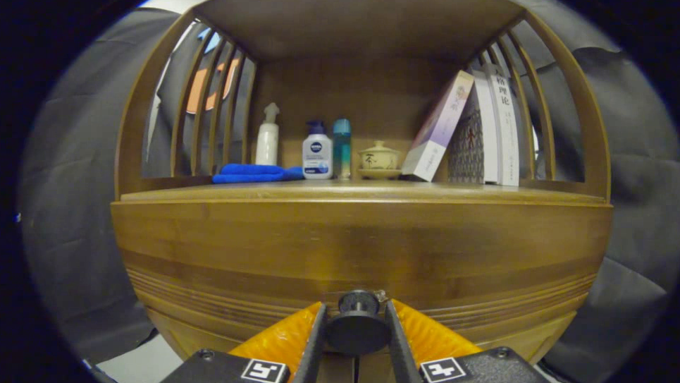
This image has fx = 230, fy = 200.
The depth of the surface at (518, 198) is 12.6 cm.
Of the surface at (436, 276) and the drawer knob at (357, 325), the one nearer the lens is the drawer knob at (357, 325).
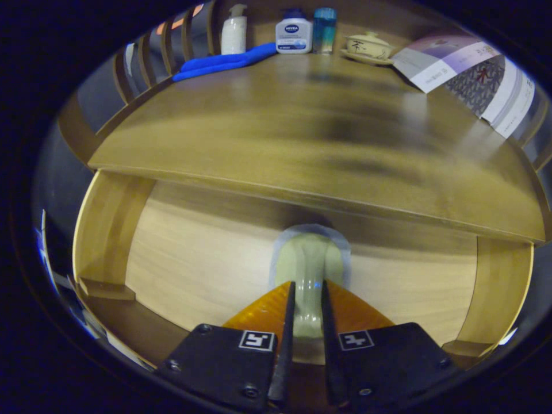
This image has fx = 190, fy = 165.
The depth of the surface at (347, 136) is 9.3 cm.
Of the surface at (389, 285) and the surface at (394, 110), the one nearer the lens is the surface at (394, 110).
